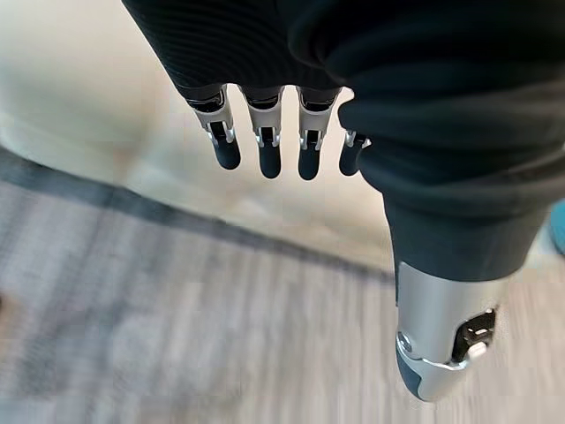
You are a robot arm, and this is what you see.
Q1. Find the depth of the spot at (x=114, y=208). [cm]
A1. 53.7 cm.

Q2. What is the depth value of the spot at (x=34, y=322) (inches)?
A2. 17.4 in.

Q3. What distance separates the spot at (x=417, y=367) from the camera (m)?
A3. 0.077 m.

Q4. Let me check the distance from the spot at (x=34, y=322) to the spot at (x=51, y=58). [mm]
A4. 395 mm.

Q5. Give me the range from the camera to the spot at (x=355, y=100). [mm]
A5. 60 mm.

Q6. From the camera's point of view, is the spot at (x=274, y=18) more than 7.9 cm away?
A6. No.

